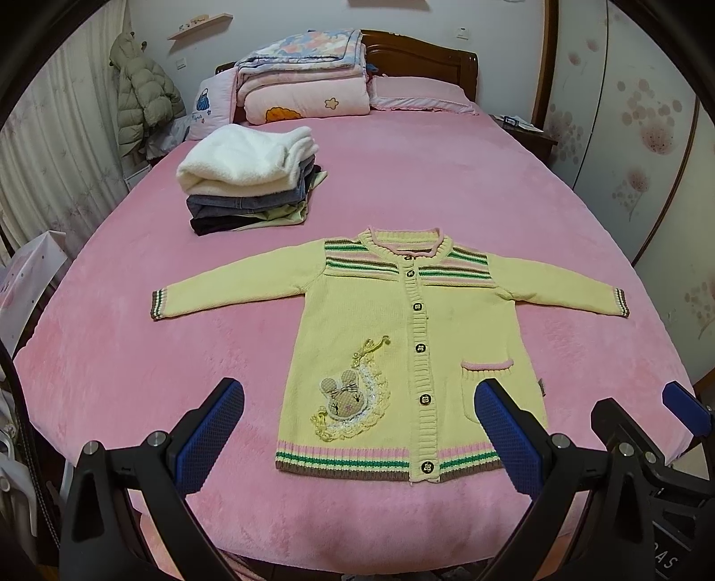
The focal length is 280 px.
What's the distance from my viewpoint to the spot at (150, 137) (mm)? 1240
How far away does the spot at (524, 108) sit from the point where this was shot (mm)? 1434
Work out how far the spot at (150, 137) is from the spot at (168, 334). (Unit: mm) 1861
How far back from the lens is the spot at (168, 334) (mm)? 371
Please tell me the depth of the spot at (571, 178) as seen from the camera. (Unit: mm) 1296
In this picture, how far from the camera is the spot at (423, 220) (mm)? 544
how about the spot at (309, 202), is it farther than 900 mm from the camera no
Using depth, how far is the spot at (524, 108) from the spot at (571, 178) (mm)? 700
